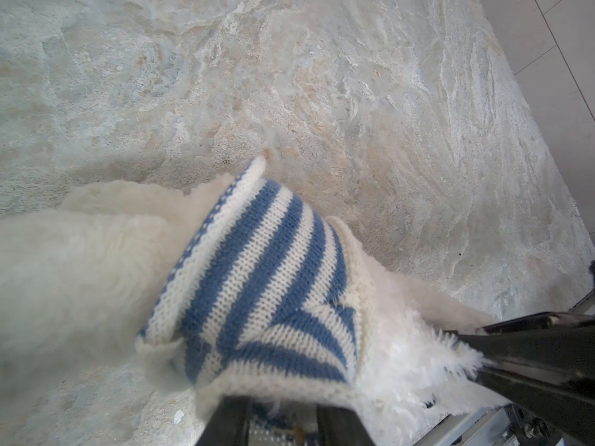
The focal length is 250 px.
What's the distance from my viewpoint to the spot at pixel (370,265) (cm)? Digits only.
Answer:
13
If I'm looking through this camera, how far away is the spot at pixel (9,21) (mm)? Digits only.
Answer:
215
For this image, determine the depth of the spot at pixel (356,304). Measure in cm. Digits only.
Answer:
11
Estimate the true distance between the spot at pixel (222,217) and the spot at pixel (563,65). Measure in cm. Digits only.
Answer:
73
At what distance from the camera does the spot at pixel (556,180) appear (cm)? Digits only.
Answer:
49
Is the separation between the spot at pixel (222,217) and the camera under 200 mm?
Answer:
Yes
